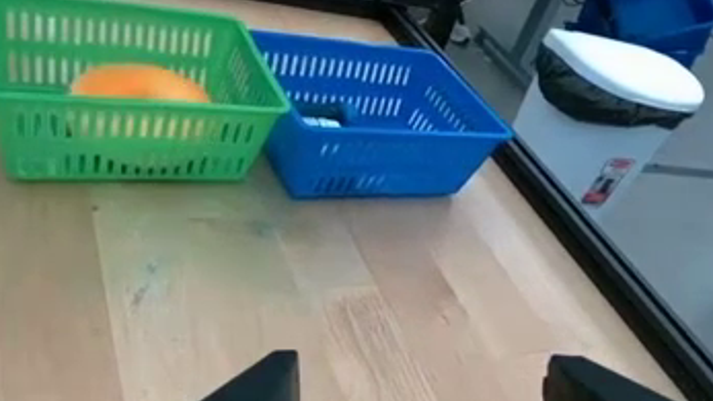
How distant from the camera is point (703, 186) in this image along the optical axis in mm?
2847

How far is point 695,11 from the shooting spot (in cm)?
290.0

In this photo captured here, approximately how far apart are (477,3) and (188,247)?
138.06 inches

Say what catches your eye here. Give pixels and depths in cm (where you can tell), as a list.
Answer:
- donut [136, 89]
- green basket [126, 138]: 34.9 cm

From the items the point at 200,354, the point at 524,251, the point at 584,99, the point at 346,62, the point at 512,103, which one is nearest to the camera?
the point at 200,354

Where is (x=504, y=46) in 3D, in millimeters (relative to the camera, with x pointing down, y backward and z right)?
(-741, -3303, 718)

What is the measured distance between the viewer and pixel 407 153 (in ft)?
1.32

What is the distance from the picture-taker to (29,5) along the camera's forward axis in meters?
0.39

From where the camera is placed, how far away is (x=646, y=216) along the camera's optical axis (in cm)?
245.0

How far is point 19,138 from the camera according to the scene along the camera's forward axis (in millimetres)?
329

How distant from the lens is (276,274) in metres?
0.34

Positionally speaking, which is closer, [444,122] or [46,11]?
[46,11]

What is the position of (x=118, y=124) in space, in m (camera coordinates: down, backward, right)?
(-0.038, -0.342, -0.121)

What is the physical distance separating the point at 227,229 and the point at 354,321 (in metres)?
0.09

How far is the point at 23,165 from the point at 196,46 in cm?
14.2

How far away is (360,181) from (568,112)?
1.35 m

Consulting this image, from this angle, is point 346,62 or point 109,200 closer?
point 109,200

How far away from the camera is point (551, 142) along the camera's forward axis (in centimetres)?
170.5
